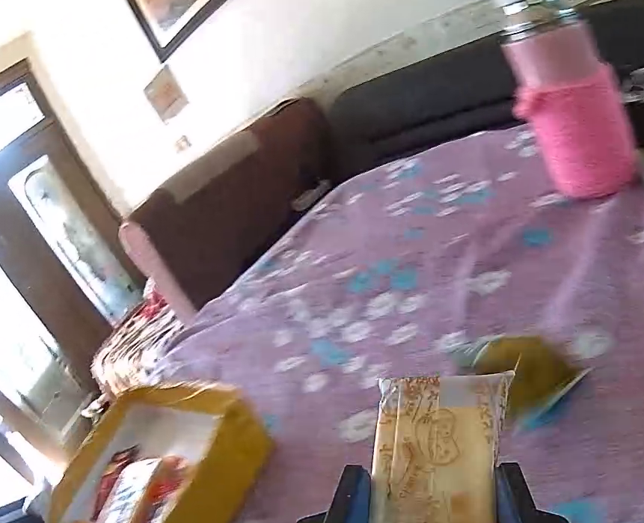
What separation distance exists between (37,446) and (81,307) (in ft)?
3.29

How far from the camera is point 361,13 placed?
1.65 metres

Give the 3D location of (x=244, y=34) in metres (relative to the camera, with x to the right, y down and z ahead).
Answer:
(-0.413, -1.074, 1.974)

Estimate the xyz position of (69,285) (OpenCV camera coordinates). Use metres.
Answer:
(-1.832, 0.070, 2.958)

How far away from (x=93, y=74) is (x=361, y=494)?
10.878ft

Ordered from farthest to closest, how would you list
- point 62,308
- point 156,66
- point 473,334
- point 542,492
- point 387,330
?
point 62,308 > point 156,66 > point 387,330 > point 473,334 > point 542,492

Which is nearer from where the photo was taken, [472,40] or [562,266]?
[562,266]

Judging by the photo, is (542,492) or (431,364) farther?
(431,364)

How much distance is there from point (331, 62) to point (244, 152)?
1.867 feet

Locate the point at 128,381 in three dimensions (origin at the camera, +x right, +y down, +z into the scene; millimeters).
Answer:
(-1049, 569, 2228)

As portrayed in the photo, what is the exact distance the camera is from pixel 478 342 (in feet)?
0.85

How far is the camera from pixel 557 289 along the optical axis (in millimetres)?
254

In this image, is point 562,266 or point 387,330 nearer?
point 562,266

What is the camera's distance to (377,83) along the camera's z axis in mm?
1637

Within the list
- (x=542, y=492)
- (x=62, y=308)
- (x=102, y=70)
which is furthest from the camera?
(x=62, y=308)

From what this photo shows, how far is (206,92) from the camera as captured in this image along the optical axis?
2.30m

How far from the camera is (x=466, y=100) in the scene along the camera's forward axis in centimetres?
138.9

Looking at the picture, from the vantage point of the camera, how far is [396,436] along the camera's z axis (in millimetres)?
119

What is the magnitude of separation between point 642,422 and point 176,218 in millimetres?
1444

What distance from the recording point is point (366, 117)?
65.11 inches

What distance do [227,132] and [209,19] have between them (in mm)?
636

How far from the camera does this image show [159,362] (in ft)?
1.72

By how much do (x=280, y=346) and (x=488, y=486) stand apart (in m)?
0.31
